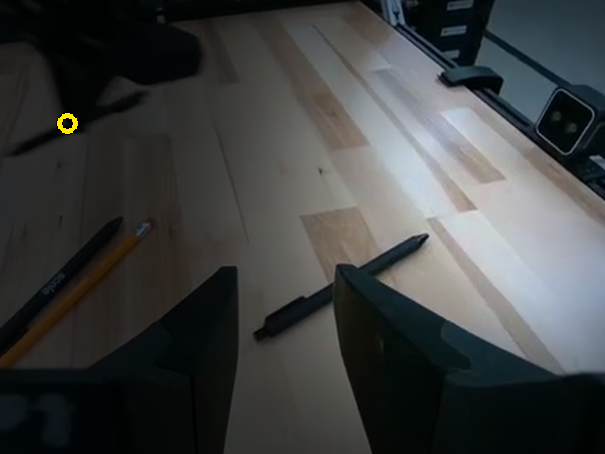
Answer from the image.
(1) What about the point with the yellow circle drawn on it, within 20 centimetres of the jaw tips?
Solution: Nope.
